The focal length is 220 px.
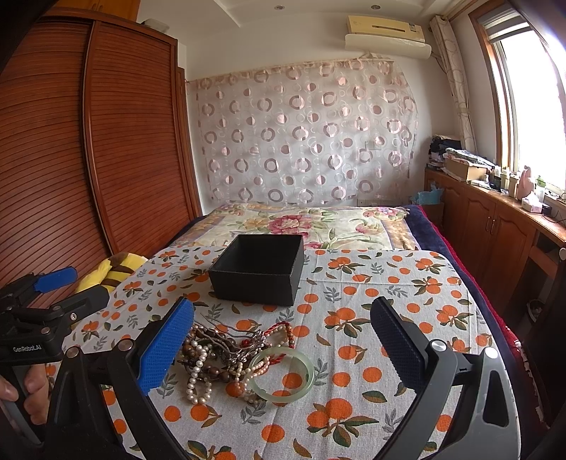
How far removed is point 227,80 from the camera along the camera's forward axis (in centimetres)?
178.8

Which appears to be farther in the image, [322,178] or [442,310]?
[322,178]

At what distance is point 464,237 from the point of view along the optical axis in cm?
121.4

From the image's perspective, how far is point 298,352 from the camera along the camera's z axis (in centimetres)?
22.2

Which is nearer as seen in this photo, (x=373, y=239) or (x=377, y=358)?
(x=377, y=358)

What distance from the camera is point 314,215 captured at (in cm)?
136.6

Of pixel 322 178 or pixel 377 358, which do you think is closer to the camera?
pixel 377 358

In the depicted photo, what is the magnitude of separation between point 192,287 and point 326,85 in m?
2.119

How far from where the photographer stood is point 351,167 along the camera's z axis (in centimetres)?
199.7

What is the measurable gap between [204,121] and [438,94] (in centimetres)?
253.4

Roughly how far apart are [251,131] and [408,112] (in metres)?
1.612

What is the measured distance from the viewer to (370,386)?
0.570 feet

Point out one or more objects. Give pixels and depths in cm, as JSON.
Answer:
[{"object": "floral quilt", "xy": [301, 219], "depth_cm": 132.7}, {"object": "orange-print cloth", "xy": [371, 283], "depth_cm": 32.7}]

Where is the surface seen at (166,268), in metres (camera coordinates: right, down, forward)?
(-0.256, 0.066, 0.435)

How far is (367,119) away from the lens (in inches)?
68.65

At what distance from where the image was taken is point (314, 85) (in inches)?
66.83

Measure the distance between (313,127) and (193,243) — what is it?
1.589 metres

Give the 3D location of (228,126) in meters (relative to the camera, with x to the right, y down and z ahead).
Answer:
(-0.560, -1.168, 2.018)
